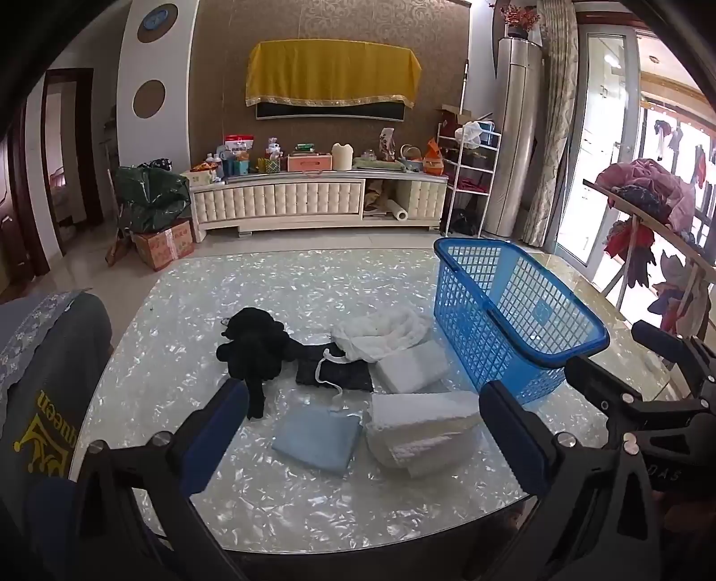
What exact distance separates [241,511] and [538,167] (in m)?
2.49

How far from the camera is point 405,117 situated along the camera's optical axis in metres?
1.64

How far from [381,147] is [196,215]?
127.8 cm

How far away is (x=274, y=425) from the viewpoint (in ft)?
0.94

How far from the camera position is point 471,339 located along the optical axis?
344mm

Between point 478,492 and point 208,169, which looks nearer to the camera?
point 478,492

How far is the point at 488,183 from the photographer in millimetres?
1769

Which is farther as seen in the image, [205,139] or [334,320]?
[205,139]

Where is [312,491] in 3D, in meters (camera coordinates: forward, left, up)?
(0.227, 0.050, -0.195)

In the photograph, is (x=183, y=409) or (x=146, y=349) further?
(x=146, y=349)

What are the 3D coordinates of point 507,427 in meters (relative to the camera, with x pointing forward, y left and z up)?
(0.079, -0.051, -0.045)

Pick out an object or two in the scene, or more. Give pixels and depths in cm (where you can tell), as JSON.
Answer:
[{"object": "empty blue mesh basket", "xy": [515, 313]}, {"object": "white cord", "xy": [318, 371]}, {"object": "pearly table", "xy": [269, 492], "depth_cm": 21.9}, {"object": "black plush toy", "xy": [255, 344], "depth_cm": 32.2}, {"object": "wire shelf", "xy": [470, 179]}, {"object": "cardboard box", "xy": [164, 244], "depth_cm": 128.0}]

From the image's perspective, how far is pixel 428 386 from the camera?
34.8 cm

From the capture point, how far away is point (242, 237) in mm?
1640

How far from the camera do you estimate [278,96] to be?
1378 millimetres

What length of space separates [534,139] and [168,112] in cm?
273.2

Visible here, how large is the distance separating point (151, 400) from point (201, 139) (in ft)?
6.37

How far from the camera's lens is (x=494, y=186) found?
178.6cm
